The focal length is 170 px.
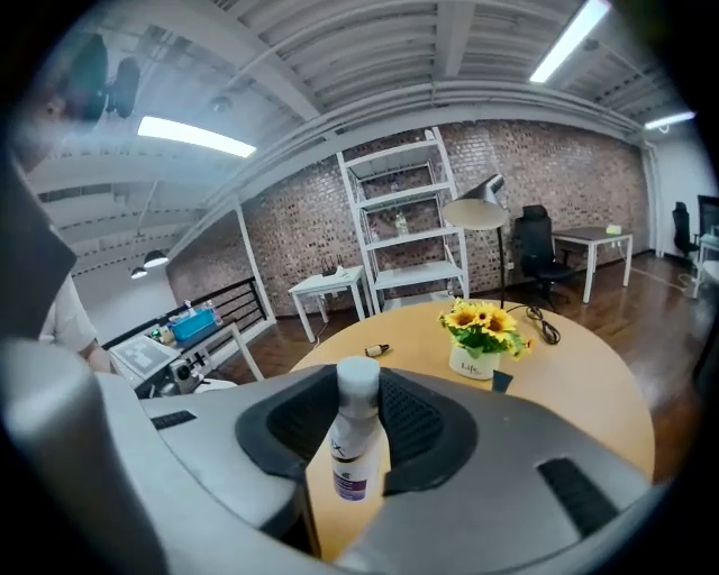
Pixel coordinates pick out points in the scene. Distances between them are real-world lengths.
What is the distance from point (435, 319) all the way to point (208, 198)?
3.747 metres

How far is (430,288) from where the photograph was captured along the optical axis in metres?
2.227

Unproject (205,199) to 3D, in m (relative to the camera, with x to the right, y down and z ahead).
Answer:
(-2.721, -1.464, 2.294)

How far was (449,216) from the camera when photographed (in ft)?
1.182

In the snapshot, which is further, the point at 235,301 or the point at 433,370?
the point at 235,301

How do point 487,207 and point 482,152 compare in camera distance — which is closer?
point 487,207

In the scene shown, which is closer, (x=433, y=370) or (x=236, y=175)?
(x=433, y=370)

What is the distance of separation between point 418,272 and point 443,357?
1.509 m

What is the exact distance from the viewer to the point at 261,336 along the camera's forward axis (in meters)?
2.643

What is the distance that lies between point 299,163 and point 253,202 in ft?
3.715

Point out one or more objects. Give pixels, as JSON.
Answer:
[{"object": "white bottle", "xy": [354, 455]}]

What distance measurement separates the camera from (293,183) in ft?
7.669

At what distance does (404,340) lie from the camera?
563 millimetres

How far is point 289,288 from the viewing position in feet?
9.540

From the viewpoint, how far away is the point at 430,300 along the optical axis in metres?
1.976

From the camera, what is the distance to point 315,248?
2554 mm

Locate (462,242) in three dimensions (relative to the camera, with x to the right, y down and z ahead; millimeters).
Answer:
(1014, -358, 1422)

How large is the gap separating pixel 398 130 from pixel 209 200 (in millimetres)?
3374
